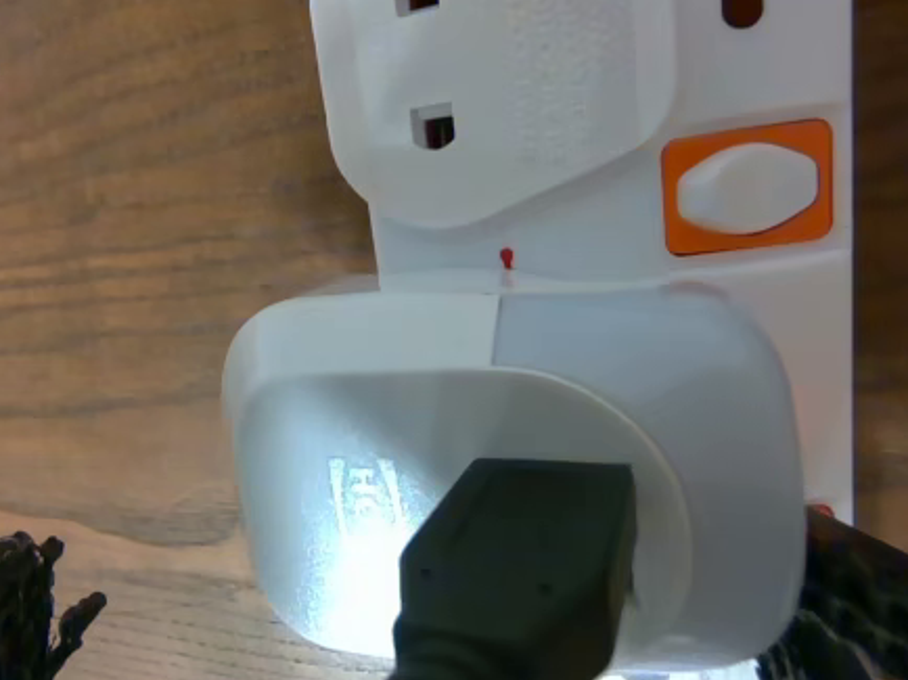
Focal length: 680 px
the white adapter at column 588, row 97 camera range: 87 mm
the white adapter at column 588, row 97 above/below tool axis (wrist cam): Up by 61 mm
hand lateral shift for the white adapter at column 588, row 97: Right by 29 mm
